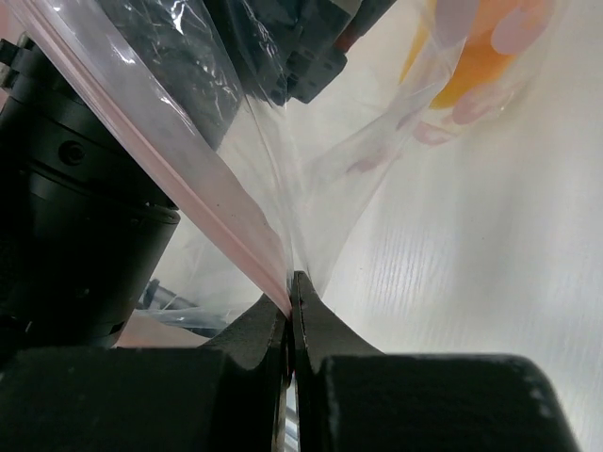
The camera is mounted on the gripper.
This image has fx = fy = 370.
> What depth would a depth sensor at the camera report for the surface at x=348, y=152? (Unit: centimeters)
It's roughly 33.3 cm from the lens.
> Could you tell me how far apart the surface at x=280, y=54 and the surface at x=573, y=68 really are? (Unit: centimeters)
Looks like 23.8 cm.
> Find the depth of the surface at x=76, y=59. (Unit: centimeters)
8.4 cm or so.
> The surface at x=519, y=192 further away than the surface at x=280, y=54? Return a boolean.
true
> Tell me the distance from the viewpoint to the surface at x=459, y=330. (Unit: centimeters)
Roughly 26.2 cm from the viewpoint.
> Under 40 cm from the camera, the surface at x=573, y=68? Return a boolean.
true
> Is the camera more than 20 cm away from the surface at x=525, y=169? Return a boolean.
true
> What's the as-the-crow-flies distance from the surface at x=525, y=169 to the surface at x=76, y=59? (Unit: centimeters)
It comes to 26.3 cm.
